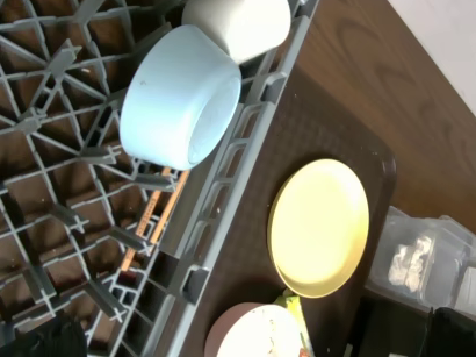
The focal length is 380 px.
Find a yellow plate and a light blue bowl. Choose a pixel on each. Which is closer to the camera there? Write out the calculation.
Yellow plate: at (319, 218), depth: about 51.8 cm
Light blue bowl: at (180, 104), depth: about 26.3 cm
Depths: 26.3 < 51.8
Closer: light blue bowl
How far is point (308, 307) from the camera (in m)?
0.524
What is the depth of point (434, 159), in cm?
69.5
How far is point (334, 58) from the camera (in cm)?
52.1
